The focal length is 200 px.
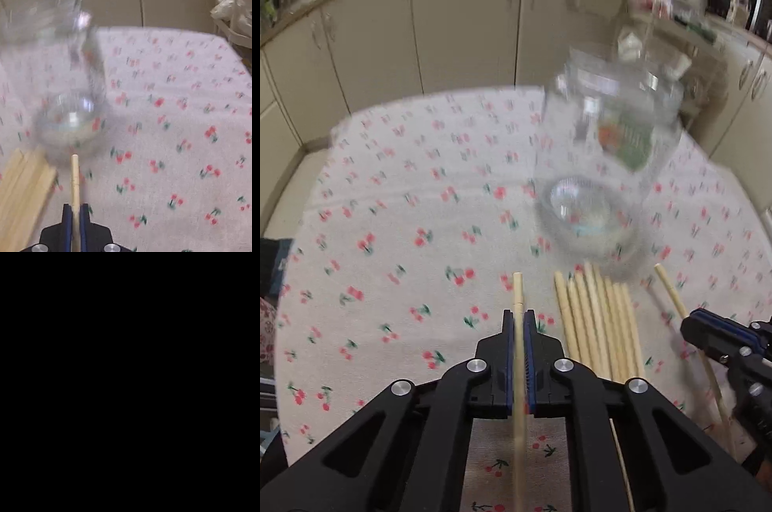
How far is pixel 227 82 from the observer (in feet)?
0.79

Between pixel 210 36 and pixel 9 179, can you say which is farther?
pixel 210 36

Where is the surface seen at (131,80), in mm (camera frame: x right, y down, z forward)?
(8, -56, 242)

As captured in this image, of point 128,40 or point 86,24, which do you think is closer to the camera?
point 86,24

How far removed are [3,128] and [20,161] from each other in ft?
0.19

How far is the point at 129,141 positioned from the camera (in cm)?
18.0

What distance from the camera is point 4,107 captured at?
219mm

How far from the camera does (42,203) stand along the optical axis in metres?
0.14

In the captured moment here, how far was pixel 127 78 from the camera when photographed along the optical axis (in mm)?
245

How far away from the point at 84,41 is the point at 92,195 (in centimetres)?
11.8

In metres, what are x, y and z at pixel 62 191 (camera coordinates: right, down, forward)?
(-0.050, 0.052, 0.147)

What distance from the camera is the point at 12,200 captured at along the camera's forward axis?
138mm

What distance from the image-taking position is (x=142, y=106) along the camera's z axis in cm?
20.9

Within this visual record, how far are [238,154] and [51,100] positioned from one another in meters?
0.18

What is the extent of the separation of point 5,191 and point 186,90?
218 mm

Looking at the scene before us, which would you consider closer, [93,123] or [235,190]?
[235,190]

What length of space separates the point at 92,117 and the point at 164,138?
0.236ft

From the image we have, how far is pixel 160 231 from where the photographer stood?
0.413 feet

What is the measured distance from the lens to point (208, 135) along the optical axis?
184 millimetres

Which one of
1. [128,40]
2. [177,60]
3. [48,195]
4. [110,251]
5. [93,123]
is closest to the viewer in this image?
[110,251]

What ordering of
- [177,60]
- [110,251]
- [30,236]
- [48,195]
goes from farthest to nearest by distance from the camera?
[177,60], [48,195], [30,236], [110,251]

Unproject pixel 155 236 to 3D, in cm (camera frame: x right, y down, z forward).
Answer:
(2.4, 7.4, 12.3)

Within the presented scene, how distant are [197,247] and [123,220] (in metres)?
0.06
